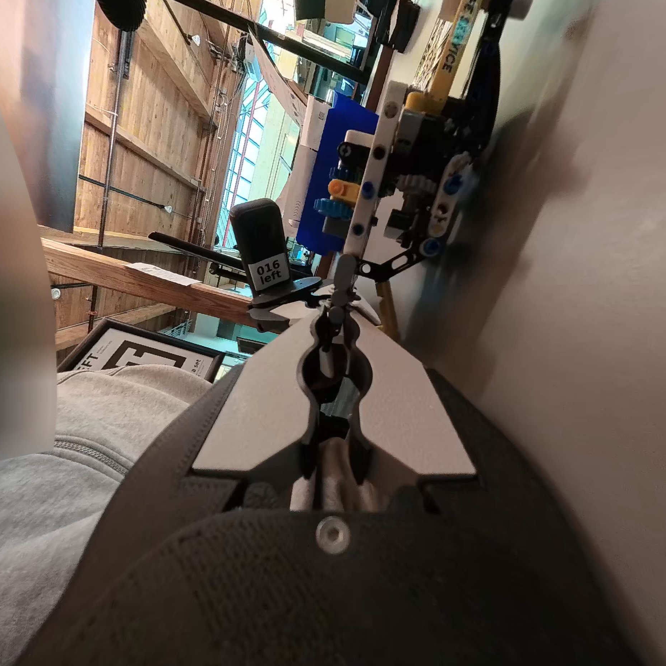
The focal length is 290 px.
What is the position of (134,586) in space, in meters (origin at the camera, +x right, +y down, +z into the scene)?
(-0.030, 0.039, 0.044)

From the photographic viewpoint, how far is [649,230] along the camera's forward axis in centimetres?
6.0

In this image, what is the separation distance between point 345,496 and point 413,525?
0.524ft

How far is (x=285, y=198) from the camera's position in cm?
66.0

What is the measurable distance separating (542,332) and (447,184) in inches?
2.80

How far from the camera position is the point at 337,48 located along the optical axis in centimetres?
499.8

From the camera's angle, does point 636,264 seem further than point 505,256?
No

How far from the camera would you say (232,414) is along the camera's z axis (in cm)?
7.7

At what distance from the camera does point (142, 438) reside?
26.2cm

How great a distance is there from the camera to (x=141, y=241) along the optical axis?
4319mm

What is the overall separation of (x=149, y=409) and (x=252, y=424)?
28.6 cm

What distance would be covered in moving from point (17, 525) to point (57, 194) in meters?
2.657

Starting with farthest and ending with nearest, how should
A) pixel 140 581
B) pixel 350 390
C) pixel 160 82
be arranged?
pixel 160 82
pixel 350 390
pixel 140 581

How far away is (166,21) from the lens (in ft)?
12.813

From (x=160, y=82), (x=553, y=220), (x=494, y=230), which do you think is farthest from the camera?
(x=160, y=82)

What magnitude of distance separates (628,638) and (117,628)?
0.079m

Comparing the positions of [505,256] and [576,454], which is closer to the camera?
[576,454]

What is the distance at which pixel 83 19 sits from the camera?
1792 mm

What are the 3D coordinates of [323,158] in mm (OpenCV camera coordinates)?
(-18, -341, 569)

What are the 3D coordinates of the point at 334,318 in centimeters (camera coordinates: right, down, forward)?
(0.1, -0.6, 13.1)

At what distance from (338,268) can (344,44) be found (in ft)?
22.821

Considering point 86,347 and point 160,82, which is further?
point 160,82

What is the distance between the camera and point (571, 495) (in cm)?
6.1
